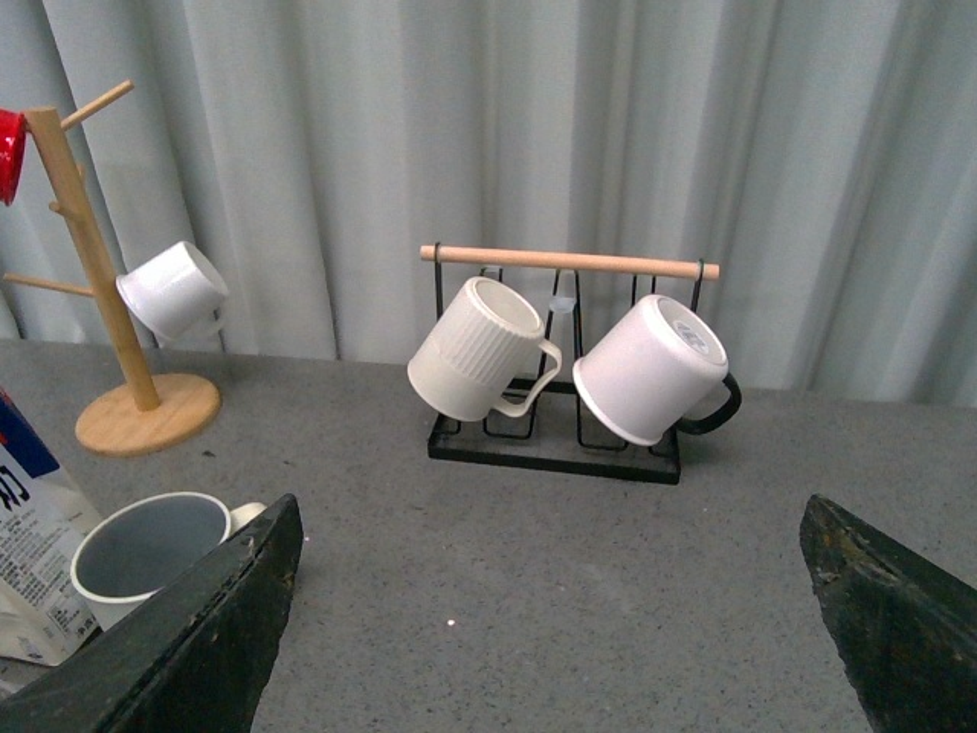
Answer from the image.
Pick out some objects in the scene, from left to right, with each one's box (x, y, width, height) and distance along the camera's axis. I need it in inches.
gray curtain: [0, 0, 977, 405]; 21.6 in
red mug: [0, 108, 26, 98]; 17.2 in
white carton: [0, 389, 101, 277]; 13.5 in
wooden mug tree: [5, 81, 215, 376]; 23.8 in
white mug: [70, 492, 196, 139]; 14.6 in
white mug: [116, 241, 113, 101]; 21.2 in
white mug: [408, 276, 154, 145]; 19.1 in
black dish rack: [421, 244, 296, 240]; 23.0 in
white mug: [572, 295, 170, 151]; 17.5 in

